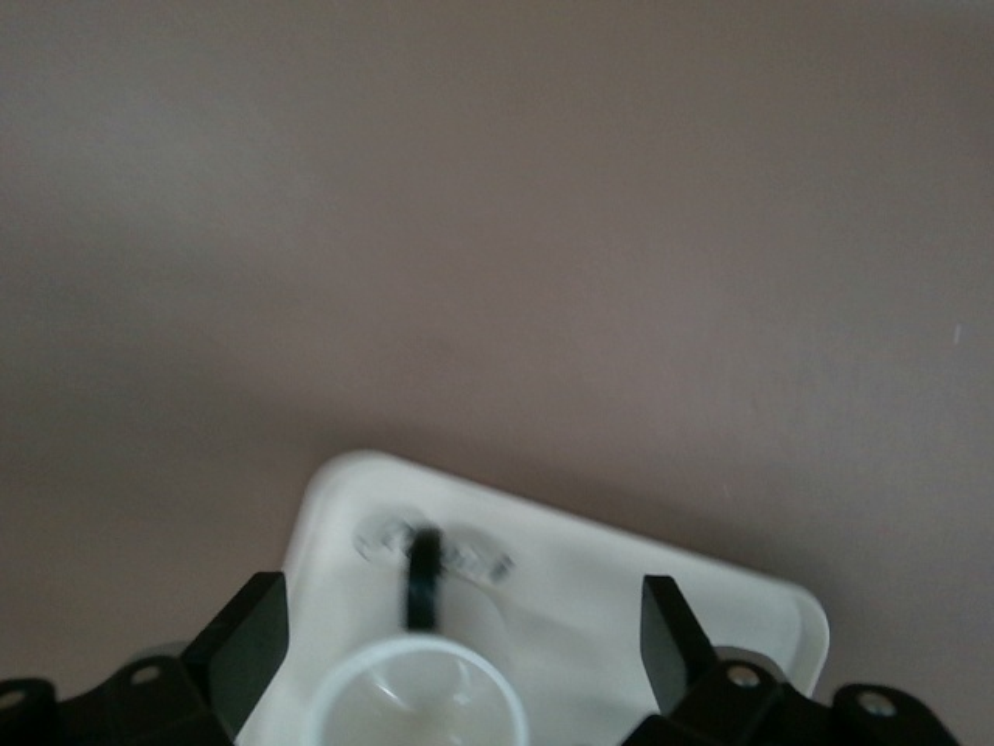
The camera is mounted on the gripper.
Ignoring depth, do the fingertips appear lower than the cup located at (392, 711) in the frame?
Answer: nope
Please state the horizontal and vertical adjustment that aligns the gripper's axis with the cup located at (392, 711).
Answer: left 4.3 centimetres; down 11.0 centimetres
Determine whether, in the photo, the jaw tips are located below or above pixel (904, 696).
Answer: above
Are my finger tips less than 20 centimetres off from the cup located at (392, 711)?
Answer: yep
